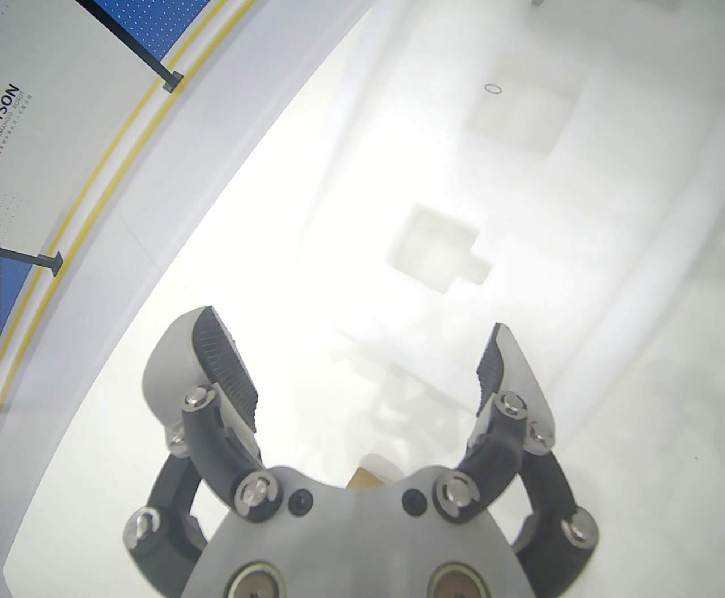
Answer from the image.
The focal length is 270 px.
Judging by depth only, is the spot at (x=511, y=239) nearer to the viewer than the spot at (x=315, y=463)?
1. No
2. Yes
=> 2.
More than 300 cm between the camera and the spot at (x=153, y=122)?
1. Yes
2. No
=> 2.
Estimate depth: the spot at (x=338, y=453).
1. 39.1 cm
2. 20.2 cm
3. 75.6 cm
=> 2.
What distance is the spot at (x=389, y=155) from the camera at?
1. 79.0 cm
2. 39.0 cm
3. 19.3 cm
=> 3.
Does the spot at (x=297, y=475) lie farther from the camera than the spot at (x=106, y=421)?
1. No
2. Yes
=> 1.
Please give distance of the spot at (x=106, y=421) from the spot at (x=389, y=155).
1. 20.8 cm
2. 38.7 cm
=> 2.
